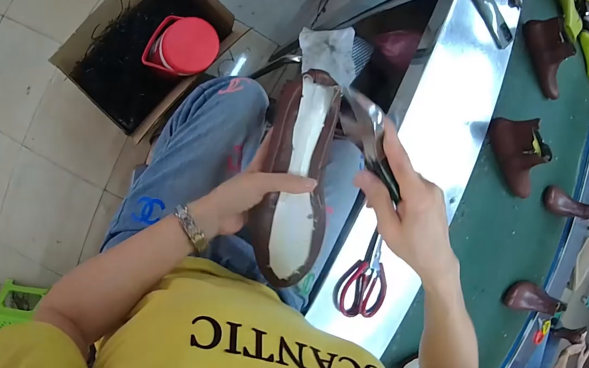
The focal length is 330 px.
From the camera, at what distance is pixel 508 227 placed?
0.790 meters

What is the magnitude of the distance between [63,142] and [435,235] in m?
1.180

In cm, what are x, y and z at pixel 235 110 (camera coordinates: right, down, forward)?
(-8.7, -10.8, 47.8)

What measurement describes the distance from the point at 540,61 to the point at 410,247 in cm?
86.4

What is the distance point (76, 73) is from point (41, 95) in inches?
10.39

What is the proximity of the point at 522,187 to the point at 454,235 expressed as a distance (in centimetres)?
28.0

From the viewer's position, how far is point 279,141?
0.375 metres

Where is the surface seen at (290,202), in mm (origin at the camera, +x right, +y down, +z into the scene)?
(-4, 20, 376)

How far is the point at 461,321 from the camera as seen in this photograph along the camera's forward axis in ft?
1.011

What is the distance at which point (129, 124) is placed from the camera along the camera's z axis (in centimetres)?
90.7

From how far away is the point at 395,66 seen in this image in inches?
39.22

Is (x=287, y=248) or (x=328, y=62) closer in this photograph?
(x=287, y=248)

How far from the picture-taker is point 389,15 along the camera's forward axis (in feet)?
3.694

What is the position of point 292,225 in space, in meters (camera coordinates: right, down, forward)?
(-0.003, 0.048, 0.383)

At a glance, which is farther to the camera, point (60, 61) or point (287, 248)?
point (60, 61)

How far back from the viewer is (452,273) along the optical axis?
0.953 ft

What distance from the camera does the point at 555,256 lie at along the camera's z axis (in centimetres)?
94.3

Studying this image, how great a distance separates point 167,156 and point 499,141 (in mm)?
724

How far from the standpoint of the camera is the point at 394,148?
273 millimetres

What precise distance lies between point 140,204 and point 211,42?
19.31 inches
